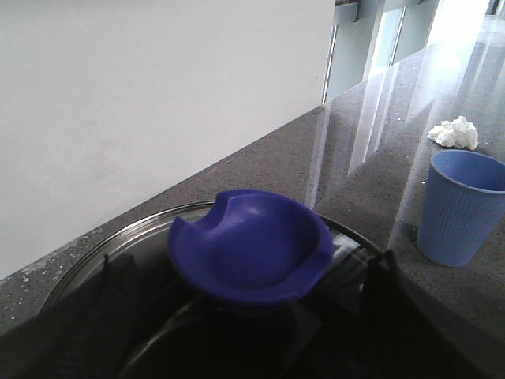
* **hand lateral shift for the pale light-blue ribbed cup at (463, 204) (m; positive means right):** 0.202
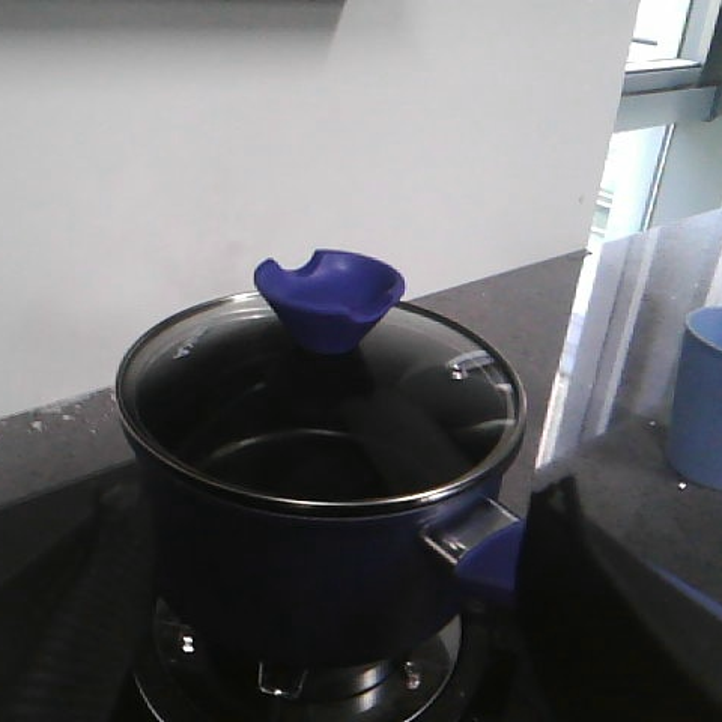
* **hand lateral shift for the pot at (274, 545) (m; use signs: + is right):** -0.021
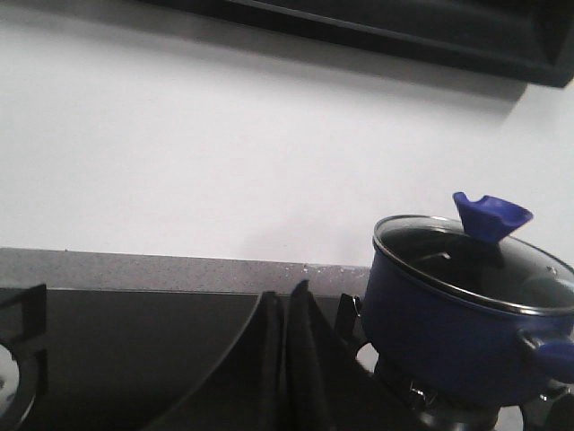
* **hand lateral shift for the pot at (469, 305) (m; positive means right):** 0.123
